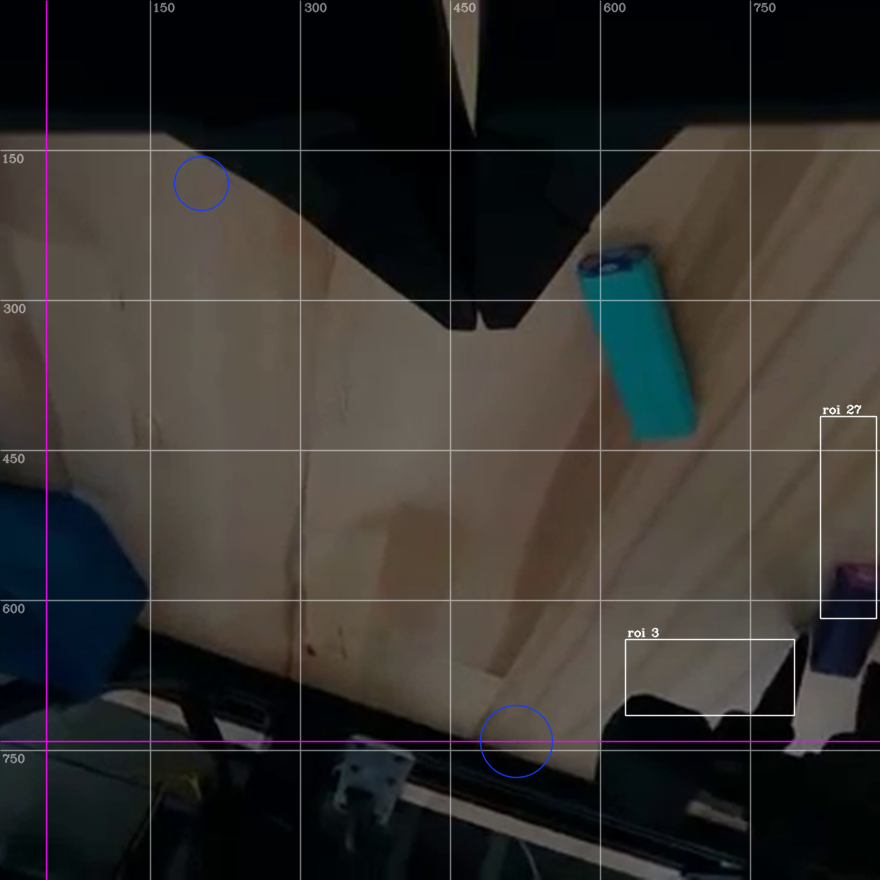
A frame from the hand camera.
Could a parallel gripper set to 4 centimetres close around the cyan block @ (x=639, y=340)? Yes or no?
yes
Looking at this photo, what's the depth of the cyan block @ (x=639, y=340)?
~27.4 centimetres
